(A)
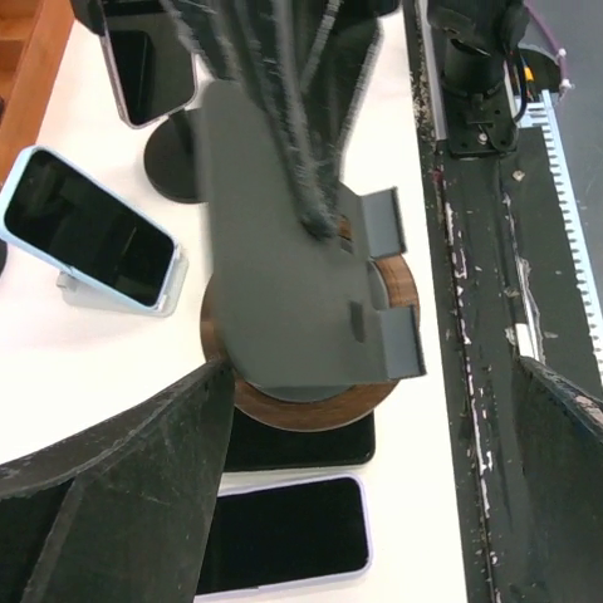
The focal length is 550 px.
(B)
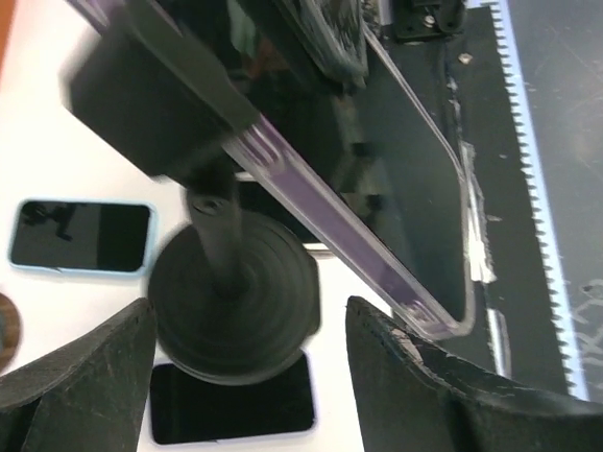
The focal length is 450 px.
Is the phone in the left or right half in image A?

Left

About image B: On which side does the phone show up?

Left

